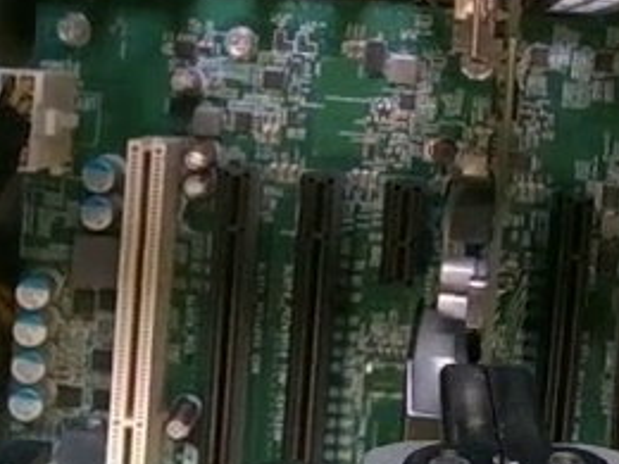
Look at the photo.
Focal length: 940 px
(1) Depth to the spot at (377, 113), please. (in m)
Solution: Depth: 0.230 meters.
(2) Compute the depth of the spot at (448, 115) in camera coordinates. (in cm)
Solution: Around 22.8 centimeters.
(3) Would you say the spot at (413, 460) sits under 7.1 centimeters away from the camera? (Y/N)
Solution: N.
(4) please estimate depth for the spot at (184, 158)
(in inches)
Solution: Maybe 9.1 inches.
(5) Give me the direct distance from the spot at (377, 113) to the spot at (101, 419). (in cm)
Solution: The distance is about 10.4 centimeters.
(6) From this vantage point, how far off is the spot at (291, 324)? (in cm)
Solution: Approximately 23.6 centimeters.
